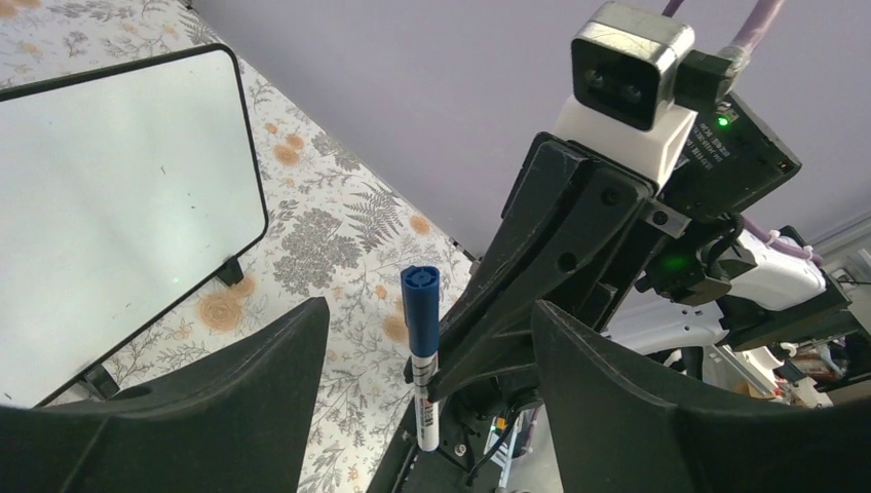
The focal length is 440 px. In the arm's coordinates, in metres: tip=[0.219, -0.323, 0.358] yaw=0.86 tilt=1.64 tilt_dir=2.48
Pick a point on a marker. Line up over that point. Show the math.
Marker: at (418, 277)
Going straight down, the gripper lands at: (429, 307)
Gap right in the image ≈ -0.011 m
Gap up in the image ≈ 0.001 m
Image right, in the arm's axes = (cos(yaw), sin(yaw)) = (cos(0.86), sin(0.86)) = (0.652, 0.758)
Image up, in the arm's axes = (-sin(yaw), cos(yaw)) = (-0.758, 0.652)
Move = gap right × image right + gap up × image up = -0.011 × (0.652, 0.758) + 0.001 × (-0.758, 0.652) = (-0.008, -0.008) m
Target = tip + move = (0.219, -0.323) + (-0.008, -0.008) = (0.211, -0.331) m
Length of the move = √((-0.008)² + (-0.008)²) = 0.011 m
Lined up to begin with (within 0.02 m)? 0.011 < 0.02, so yes
